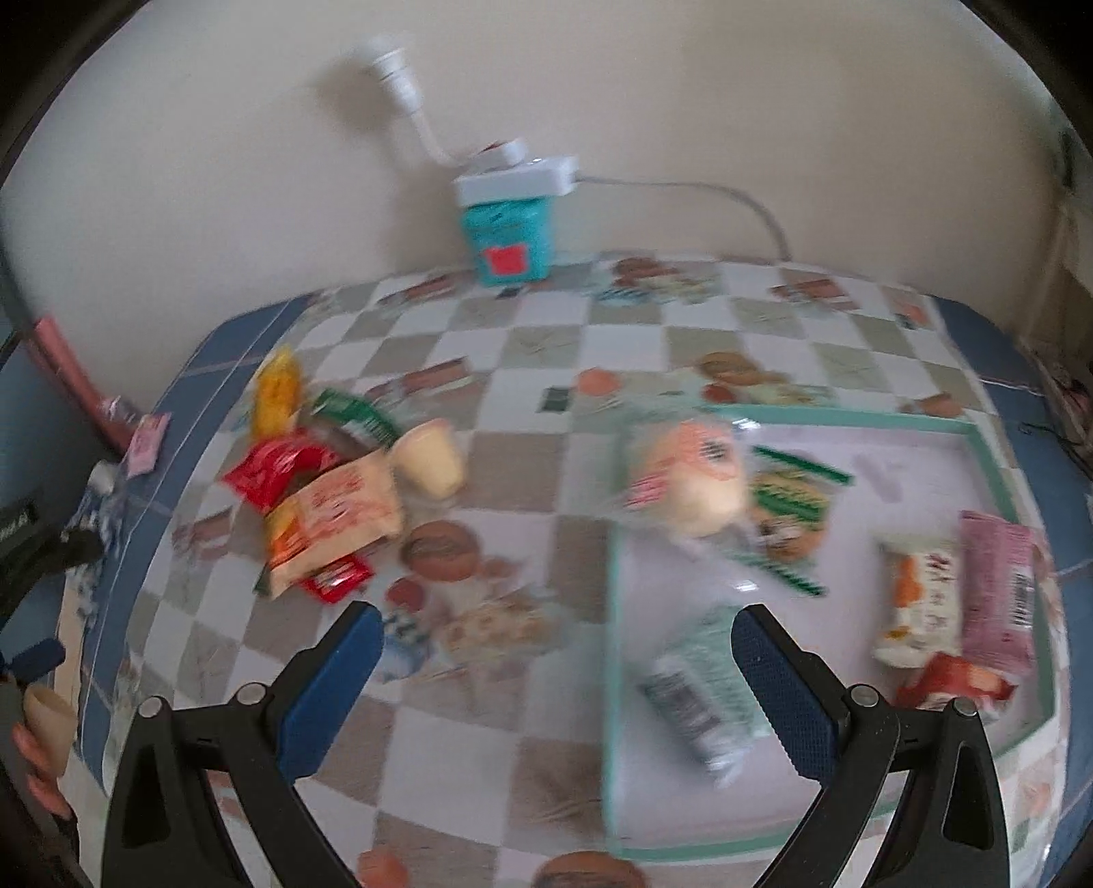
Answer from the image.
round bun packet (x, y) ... (690, 481)
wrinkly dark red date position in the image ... Not in view
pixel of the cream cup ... (431, 457)
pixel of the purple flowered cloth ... No purple flowered cloth in view
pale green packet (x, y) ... (704, 684)
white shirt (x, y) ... White shirt not visible
